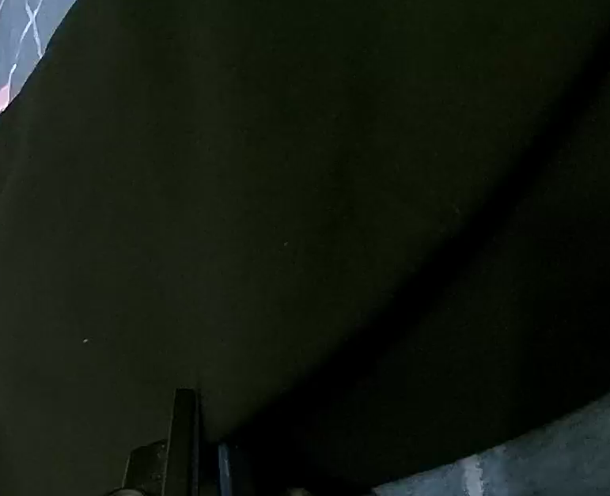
Q1. What's the depth to pixel (385, 391) (centimeters)?
A1. 9.2

Q2. What's the distance to pixel (382, 482) from the camera position (centimeters)?
A2. 9.3

Q3. What's the straight distance from pixel (42, 219) over to pixel (74, 268) (centimeters)?
A3. 3.0

Q4. what depth is pixel (98, 157) at
Report lengths in centimeters.
A4. 15.1

Q5. From pixel (382, 482), how far is pixel (98, 157) (centimeters)?
A5. 13.1

Q6. Please determine whether pixel (17, 60) is closer to the camera than pixel (74, 268). True or false?
A6. False

Q7. How far does pixel (385, 391) sit from pixel (17, 60) (centimeters)?
A7. 31.3

